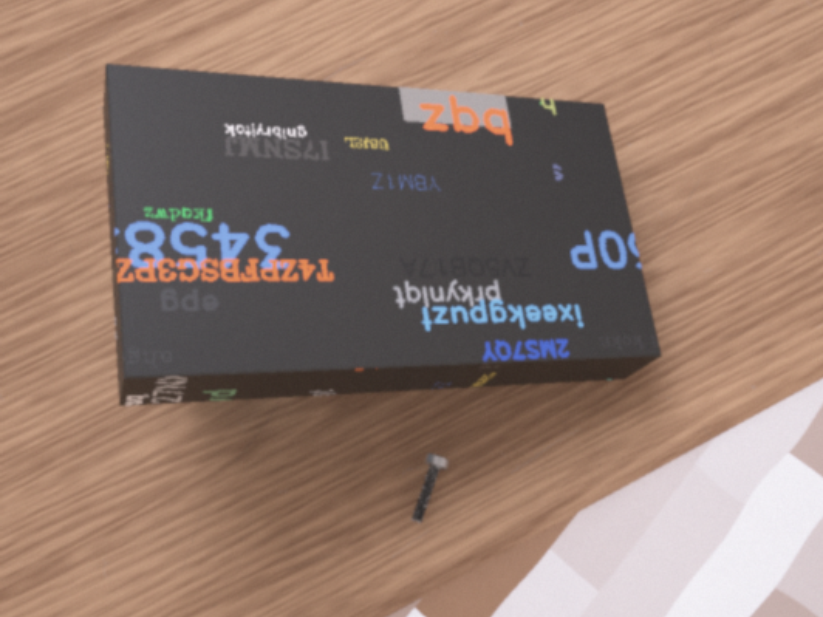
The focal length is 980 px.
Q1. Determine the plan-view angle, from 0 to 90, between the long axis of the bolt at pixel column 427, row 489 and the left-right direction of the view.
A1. 71°.

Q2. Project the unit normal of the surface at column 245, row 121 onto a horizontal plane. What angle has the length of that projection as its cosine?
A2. 67°.

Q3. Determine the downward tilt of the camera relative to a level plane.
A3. 70°.

